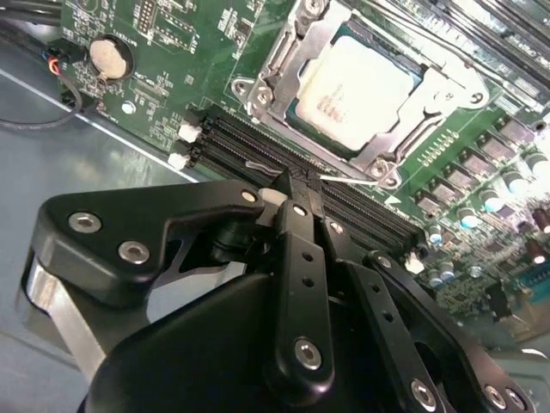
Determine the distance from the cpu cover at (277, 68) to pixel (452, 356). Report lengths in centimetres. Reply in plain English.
Best guess: 13.1 cm.
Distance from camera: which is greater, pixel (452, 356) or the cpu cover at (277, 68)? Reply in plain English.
Looks like the cpu cover at (277, 68).
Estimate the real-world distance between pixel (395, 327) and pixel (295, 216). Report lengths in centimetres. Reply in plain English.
Close to 4.7 cm.
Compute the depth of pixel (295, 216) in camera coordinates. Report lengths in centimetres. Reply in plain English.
11.3 cm from the camera.
